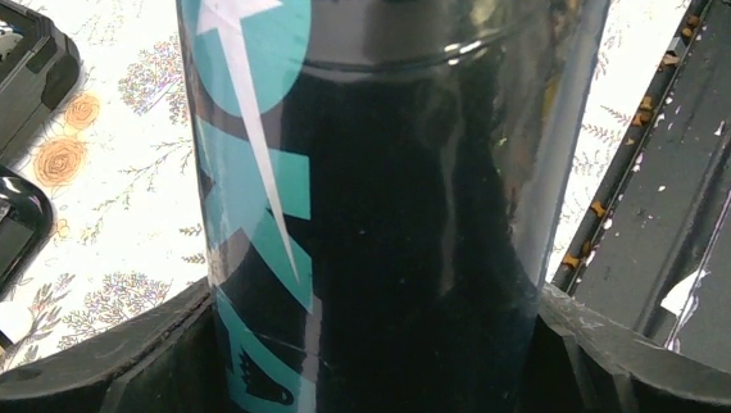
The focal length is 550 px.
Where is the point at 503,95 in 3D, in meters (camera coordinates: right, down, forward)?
(0.018, -0.014, 0.071)

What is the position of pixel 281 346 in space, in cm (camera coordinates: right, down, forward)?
(-1.4, 2.3, 9.2)

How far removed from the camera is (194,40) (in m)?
0.076

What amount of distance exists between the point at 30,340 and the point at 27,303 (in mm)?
25

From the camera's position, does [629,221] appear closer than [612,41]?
Yes

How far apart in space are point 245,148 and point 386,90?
0.074ft

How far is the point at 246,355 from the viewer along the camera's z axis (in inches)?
3.85

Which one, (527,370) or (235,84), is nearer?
(235,84)

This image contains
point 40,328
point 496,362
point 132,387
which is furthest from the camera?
point 40,328

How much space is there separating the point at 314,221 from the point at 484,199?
2.4cm

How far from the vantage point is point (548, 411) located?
9.7 cm

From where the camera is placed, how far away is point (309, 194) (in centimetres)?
7.7

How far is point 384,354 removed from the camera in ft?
0.285

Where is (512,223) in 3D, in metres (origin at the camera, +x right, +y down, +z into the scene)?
(0.022, 0.003, 0.082)

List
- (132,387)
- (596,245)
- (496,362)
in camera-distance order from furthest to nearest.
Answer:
(596,245), (496,362), (132,387)

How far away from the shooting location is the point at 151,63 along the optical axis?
41.8 centimetres

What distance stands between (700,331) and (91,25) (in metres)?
0.479

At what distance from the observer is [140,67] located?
418 millimetres

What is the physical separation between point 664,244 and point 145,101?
367 millimetres

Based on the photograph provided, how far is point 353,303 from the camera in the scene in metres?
0.083

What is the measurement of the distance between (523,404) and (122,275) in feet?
1.045

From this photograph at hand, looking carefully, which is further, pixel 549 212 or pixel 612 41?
pixel 612 41

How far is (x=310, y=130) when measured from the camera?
0.072 m
